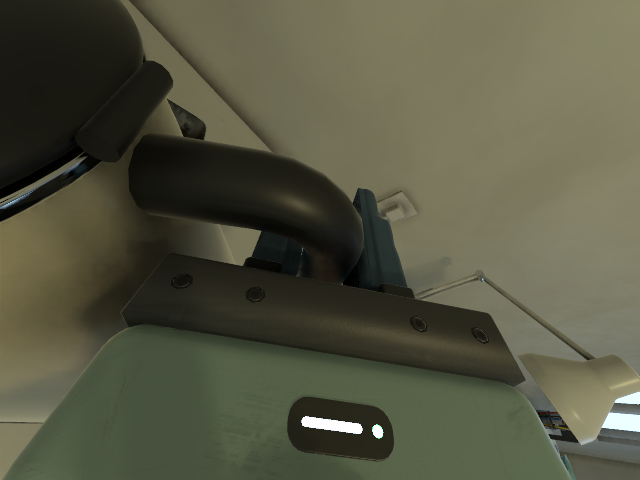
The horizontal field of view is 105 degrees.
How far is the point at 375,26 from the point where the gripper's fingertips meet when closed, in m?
0.422

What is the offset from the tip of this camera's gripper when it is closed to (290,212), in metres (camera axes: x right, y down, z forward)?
(-0.013, 0.016, -0.084)

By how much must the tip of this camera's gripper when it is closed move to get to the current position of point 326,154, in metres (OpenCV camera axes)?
(0.010, -0.183, 0.442)

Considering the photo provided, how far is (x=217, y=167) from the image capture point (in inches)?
2.51

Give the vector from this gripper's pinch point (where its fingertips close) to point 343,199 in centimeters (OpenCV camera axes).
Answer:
(0.2, 1.1, -7.4)

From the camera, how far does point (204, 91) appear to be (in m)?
0.510

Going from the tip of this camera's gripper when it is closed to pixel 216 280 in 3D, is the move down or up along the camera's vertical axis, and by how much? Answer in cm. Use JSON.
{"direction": "down", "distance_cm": 3.4}

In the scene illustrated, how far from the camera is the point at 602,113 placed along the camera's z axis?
1.370 ft

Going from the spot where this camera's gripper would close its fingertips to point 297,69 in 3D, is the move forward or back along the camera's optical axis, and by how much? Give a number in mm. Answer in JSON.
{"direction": "forward", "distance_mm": 325}

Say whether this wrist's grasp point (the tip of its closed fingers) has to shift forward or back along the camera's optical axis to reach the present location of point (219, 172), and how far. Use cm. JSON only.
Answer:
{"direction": "back", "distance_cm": 8.8}

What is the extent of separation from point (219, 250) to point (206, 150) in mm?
84

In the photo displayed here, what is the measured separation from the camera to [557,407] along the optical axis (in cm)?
37.4

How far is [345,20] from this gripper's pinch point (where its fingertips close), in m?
0.427

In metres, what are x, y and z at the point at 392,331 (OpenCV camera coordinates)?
(0.018, 0.023, 0.062)

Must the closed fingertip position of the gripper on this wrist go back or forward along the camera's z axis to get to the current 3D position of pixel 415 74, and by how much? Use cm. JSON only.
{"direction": "forward", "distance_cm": 28.7}

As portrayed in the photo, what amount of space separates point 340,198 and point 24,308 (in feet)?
0.263

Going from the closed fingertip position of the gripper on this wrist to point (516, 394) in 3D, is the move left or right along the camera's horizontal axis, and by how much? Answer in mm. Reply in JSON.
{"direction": "right", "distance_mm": 39}

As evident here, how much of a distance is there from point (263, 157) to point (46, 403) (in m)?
0.119

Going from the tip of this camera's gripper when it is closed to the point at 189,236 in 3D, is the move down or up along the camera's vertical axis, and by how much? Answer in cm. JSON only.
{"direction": "down", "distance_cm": 2.2}

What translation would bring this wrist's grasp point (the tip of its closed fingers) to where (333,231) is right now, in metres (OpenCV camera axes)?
(-0.001, 0.021, -0.076)
